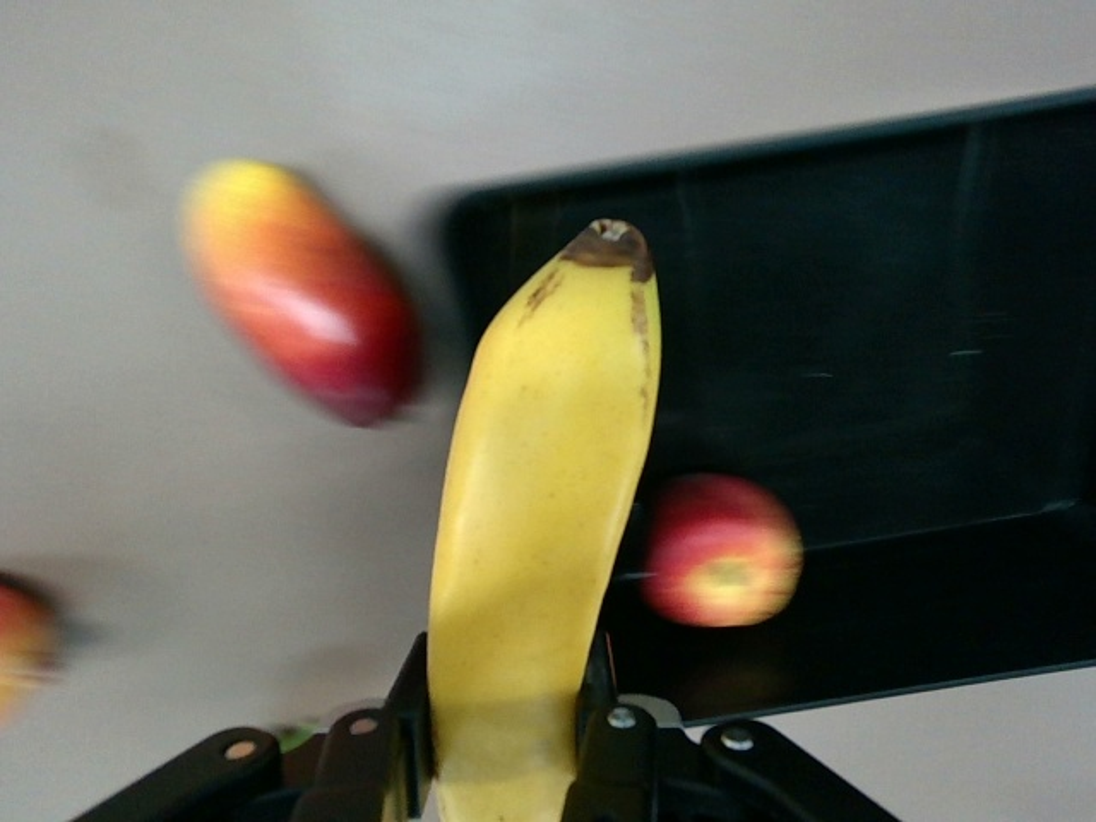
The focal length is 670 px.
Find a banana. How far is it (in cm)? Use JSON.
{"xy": [560, 393], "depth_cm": 12.0}
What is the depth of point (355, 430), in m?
0.338
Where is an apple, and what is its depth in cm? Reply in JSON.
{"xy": [725, 547], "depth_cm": 30.3}
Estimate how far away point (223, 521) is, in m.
0.357
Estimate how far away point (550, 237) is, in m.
0.303
